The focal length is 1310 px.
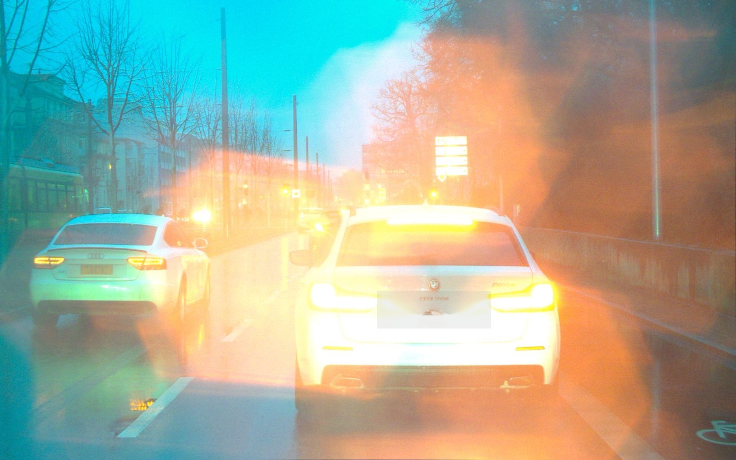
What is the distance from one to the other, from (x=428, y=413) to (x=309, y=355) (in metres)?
0.84

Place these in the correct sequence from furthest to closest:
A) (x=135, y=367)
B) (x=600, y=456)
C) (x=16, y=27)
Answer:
(x=16, y=27) > (x=135, y=367) > (x=600, y=456)

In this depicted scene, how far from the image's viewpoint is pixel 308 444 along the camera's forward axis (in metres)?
8.06

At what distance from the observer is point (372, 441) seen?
26.6 feet

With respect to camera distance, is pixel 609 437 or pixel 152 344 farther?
pixel 152 344

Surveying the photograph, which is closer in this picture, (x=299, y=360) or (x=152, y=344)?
(x=299, y=360)

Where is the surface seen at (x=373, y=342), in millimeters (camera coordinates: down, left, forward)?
(725, -51, 8157)

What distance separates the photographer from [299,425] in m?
8.09

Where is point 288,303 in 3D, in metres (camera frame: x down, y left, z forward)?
(0.48, 0.48, 8.16)

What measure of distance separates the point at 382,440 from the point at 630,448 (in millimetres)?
1521

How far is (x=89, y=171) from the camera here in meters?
14.7

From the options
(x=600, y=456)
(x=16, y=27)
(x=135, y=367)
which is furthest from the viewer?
(x=16, y=27)

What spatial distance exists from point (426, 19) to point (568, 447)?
66.2 metres

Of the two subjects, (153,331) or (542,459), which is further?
(153,331)

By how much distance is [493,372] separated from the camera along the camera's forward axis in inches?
319

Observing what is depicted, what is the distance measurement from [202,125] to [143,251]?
90.6ft

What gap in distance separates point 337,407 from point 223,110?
1760 inches

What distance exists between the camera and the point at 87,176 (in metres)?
14.8

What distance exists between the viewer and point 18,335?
1468cm

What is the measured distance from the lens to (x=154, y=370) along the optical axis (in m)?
14.8

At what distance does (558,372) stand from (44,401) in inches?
322

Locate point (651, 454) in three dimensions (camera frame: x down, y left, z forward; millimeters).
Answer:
(1384, -1737, 7995)

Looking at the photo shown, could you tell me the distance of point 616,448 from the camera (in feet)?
26.3
